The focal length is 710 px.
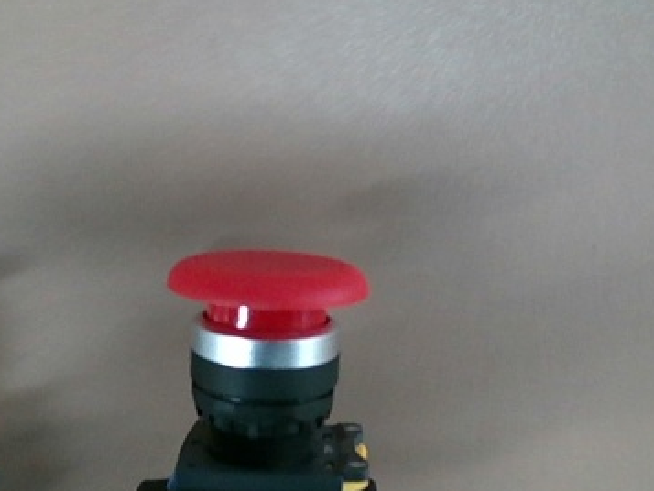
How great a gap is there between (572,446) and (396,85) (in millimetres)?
112

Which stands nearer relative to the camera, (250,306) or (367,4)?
(250,306)

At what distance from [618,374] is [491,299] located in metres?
0.04

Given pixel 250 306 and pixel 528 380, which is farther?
pixel 528 380

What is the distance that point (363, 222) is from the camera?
18.7cm

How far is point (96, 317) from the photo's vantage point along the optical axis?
0.620 ft

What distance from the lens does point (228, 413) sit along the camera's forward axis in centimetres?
13.8

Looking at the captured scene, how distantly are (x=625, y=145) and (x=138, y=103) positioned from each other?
0.13 meters

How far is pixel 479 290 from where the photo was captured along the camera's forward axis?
192 mm

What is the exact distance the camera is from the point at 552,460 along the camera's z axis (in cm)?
20.2

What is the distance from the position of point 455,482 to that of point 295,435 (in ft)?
0.27

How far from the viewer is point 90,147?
181 millimetres

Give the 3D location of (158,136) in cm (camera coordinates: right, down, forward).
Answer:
(-4.3, -2.8, 18.1)

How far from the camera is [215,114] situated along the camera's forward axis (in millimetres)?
180

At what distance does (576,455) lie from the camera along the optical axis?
7.95 inches

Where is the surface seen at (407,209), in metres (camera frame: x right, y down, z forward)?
(0.021, -0.009, 0.187)
